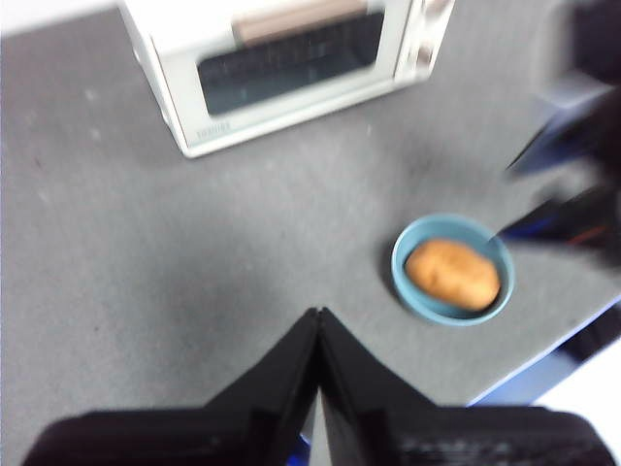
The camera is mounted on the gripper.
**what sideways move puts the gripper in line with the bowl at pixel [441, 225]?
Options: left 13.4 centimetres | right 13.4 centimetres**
right 13.4 centimetres

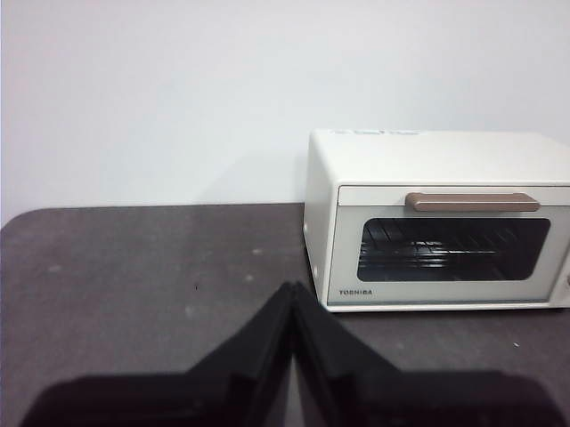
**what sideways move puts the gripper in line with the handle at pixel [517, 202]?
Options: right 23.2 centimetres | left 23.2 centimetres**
right 23.2 centimetres

